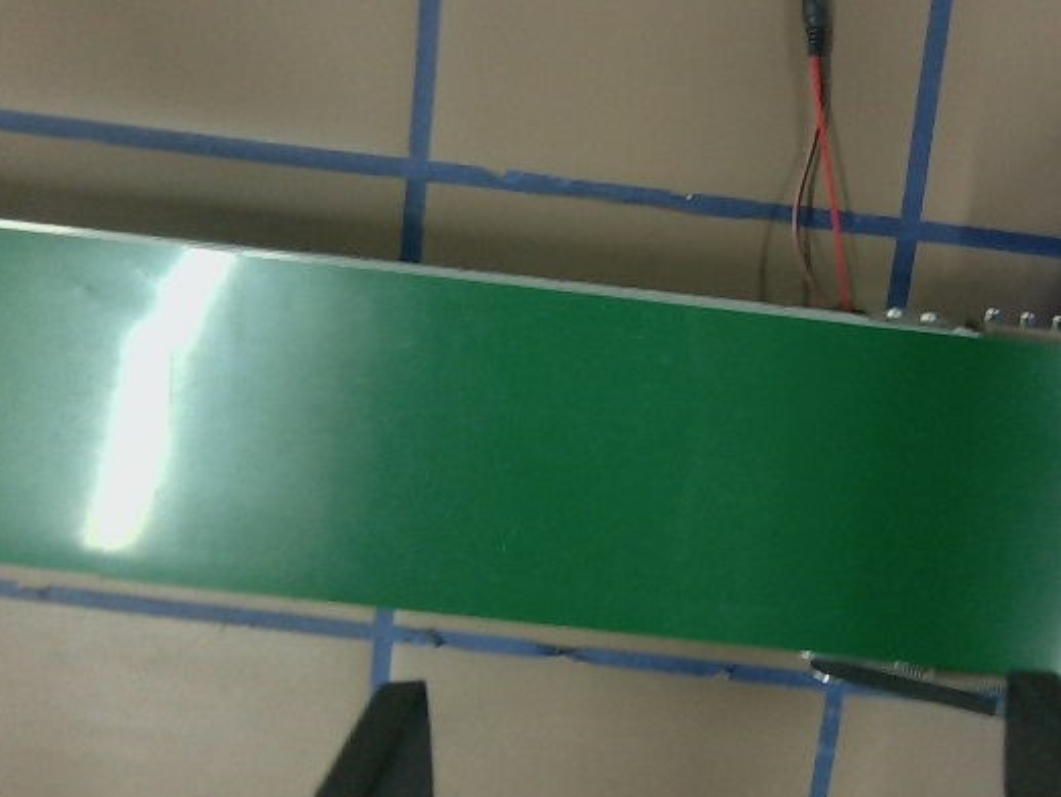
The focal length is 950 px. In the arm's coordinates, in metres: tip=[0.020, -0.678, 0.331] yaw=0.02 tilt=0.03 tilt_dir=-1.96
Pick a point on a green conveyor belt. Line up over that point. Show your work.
Green conveyor belt: pixel (559, 457)
Where the gripper would land: (677, 405)
Error right in the picture: about -0.052 m
Error up in the picture: about -0.023 m
Picture right, in the arm's axes = (cos(yaw), sin(yaw)) = (cos(0.02), sin(0.02)) = (1.000, 0.020)
Picture up, in the arm's axes = (-sin(yaw), cos(yaw)) = (-0.020, 1.000)
Move = error right * picture right + error up * picture up = -0.052 * (1.000, 0.020) + (-0.023) * (-0.020, 1.000) = (-0.052, -0.024) m
Target = tip + move = (0.020, -0.678) + (-0.052, -0.024) = (-0.032, -0.702) m
Distance to move = sqrt((-0.052)^2 + (-0.024)^2) = 0.057 m
Lined up already (within 0.02 m)? 0.057 >= 0.02, so no
